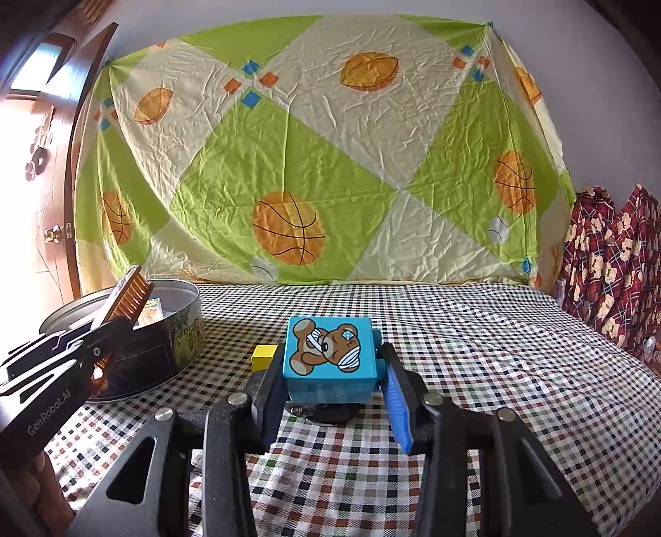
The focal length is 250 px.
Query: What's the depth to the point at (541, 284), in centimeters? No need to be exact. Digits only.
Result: 50
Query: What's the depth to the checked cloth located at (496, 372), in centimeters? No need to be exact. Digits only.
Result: 23
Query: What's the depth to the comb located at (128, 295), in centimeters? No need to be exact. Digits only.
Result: 14
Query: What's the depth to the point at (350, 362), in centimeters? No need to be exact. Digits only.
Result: 10
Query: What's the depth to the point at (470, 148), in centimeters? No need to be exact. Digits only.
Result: 46
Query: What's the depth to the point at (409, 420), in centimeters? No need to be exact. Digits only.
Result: 7
